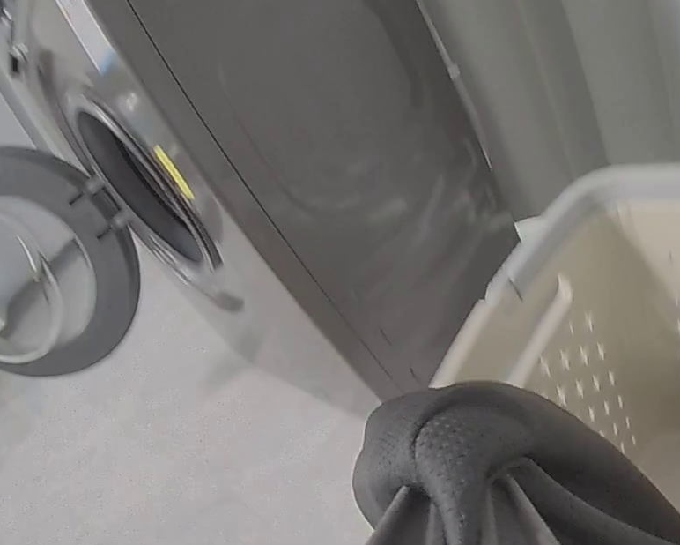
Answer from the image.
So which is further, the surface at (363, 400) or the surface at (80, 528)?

The surface at (80, 528).

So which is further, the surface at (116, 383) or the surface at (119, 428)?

The surface at (116, 383).

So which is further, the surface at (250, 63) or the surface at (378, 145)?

The surface at (378, 145).

